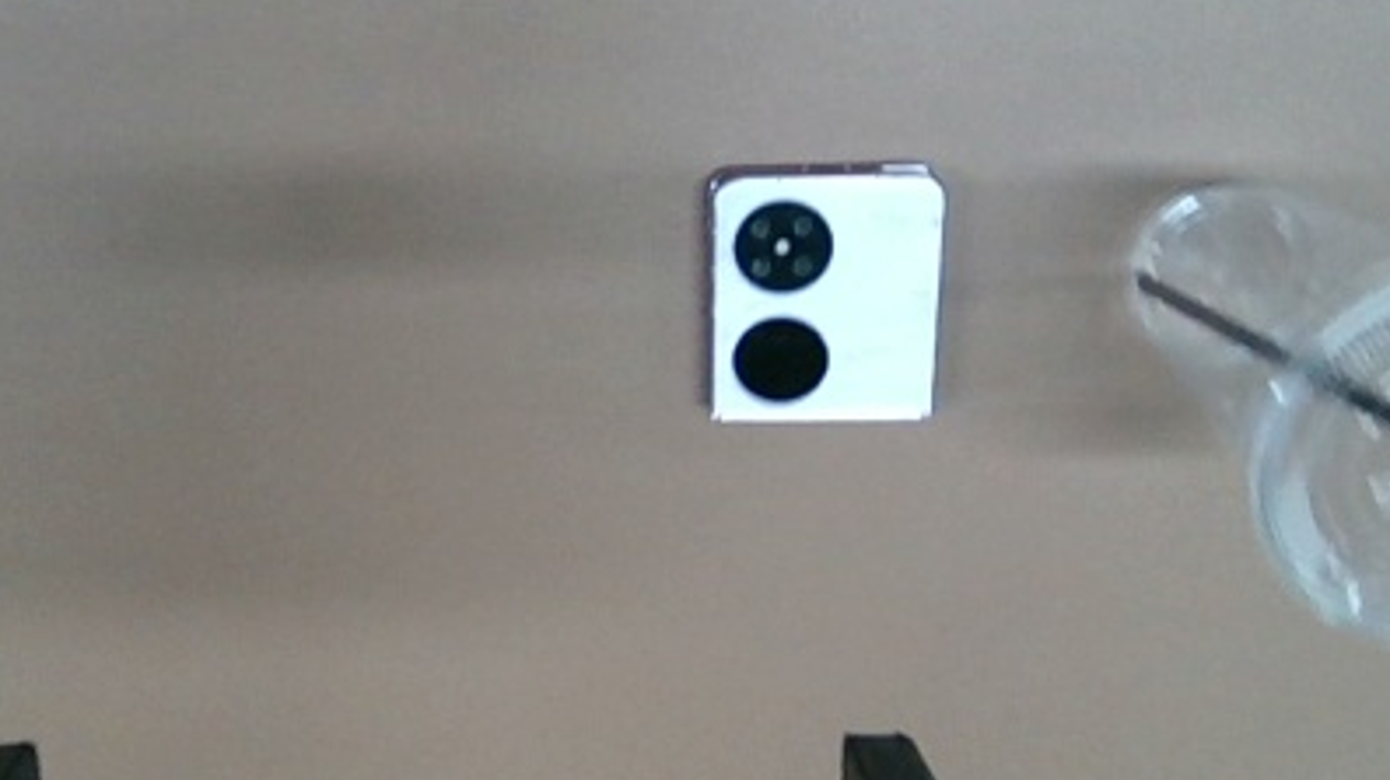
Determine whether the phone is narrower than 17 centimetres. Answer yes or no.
Yes
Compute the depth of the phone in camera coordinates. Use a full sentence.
Looking through the camera, the phone is about 45 centimetres away.
